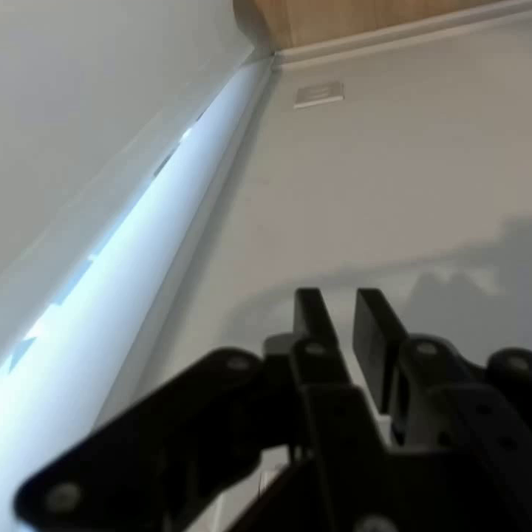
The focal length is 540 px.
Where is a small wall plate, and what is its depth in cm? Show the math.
Location: (324, 93)
Endpoints: (295, 98), (342, 89)
Apparent size = √((342 - 295)² + (98 - 89)²) = 48 px
Physical size ≈ 7.0 cm
Distance from the camera = focal length × physical size / apparent size = 540 × 7.0 / 48 = 78.8 cm
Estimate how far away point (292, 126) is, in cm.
69.0
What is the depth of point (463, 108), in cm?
57.9
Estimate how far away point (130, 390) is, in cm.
31.3
